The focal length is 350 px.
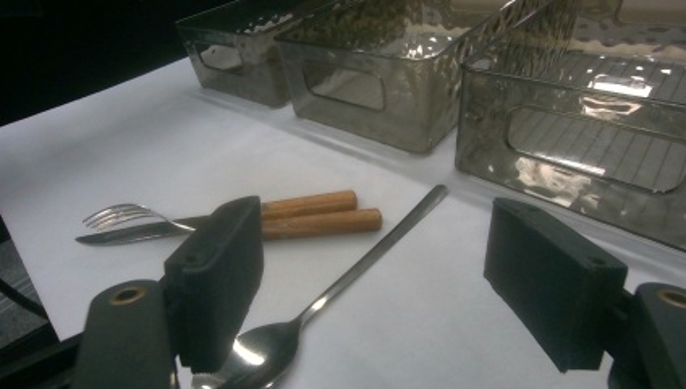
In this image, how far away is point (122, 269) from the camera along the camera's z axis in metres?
0.225

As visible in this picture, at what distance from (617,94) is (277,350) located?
19.6cm

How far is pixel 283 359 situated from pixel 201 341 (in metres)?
0.104

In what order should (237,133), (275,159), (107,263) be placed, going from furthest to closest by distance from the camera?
1. (237,133)
2. (275,159)
3. (107,263)

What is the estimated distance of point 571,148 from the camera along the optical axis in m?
0.188

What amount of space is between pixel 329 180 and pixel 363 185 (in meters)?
0.027

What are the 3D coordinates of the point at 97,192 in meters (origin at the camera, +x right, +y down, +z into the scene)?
(-0.207, -0.002, 0.295)

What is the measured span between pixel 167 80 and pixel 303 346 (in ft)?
1.464

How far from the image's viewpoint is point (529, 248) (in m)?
0.080

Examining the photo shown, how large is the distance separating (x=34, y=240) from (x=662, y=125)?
38.9 centimetres

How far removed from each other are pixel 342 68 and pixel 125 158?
225 millimetres

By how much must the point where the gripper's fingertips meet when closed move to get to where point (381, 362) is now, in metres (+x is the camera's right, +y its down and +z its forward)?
(0.009, 0.070, 0.049)

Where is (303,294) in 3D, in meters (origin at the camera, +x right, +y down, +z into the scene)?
(-0.022, 0.055, 0.194)

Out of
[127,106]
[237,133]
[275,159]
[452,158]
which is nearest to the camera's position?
[452,158]

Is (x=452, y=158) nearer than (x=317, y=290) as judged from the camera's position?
No

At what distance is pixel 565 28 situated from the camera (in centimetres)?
34.3

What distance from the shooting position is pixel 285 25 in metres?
0.337

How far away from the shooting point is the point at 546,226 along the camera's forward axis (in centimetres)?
7.9

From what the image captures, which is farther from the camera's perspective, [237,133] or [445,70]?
[237,133]

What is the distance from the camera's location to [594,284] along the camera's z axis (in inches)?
2.54

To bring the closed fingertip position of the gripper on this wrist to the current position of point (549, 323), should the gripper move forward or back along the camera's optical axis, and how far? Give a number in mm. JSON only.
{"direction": "back", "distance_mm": 39}

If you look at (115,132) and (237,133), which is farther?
(115,132)

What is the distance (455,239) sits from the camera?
0.209 meters

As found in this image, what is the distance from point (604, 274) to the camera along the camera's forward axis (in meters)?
0.064

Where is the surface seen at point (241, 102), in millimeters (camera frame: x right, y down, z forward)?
(-113, -102, 394)

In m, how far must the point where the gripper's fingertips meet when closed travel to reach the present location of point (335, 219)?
0.104

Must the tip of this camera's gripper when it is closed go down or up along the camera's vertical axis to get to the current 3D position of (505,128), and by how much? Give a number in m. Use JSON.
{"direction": "up", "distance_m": 0.045}
